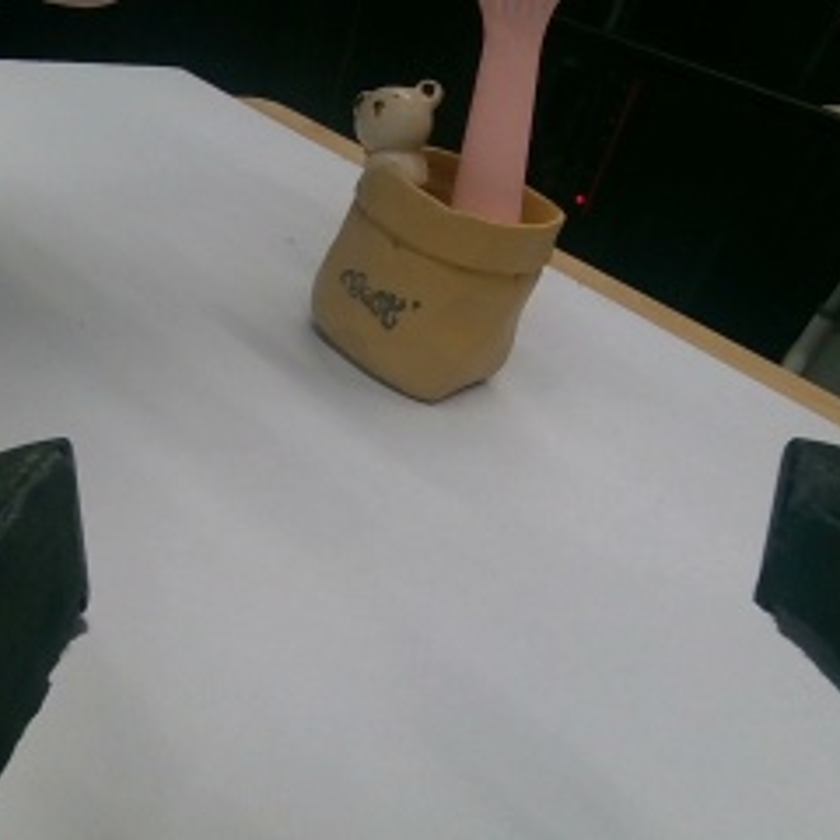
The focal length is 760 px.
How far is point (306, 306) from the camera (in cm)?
34.4
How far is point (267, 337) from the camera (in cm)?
31.1
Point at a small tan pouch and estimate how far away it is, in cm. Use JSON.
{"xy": [428, 271], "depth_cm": 27.2}
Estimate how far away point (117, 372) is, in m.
0.266
